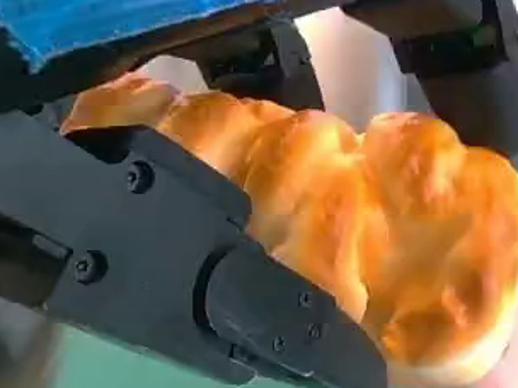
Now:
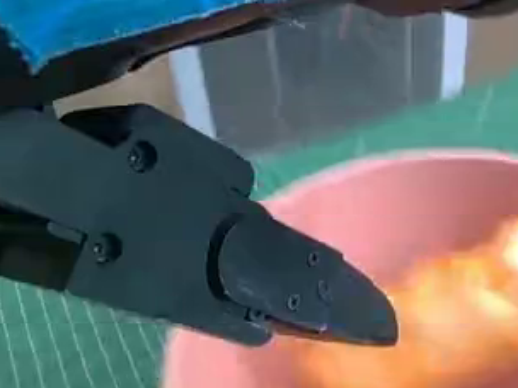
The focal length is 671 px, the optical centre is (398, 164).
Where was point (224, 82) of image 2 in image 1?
hidden
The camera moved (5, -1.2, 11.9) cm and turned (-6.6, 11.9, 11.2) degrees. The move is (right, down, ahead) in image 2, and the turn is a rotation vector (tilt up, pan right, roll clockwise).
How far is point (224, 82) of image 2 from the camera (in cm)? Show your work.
Same point in image 1: hidden, so can't triangulate
Estimated depth ≈ 123.1 cm
